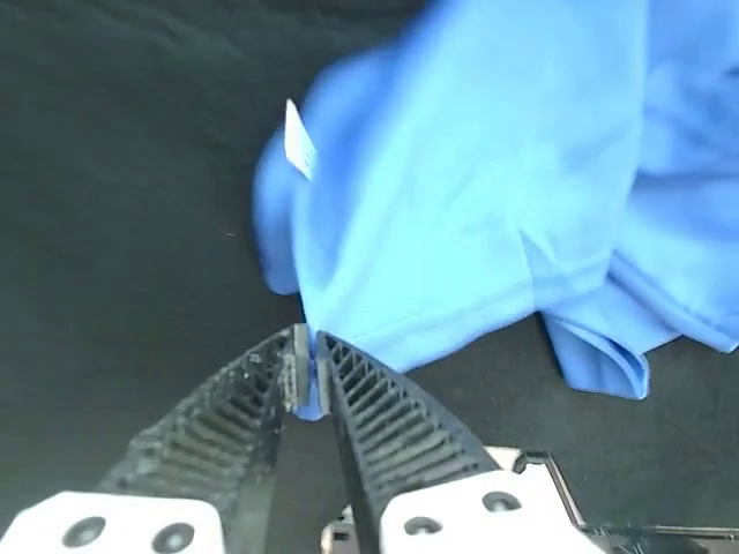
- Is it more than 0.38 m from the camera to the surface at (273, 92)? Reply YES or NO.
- NO
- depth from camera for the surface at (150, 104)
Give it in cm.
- Around 23.5 cm.
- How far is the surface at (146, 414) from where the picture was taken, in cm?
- Its depth is about 27.6 cm.
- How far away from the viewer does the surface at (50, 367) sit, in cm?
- The camera is 27.4 cm from the surface at (50, 367).
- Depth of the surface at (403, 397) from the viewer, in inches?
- 4.2 in from the camera.
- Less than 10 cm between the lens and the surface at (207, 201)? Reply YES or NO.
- NO
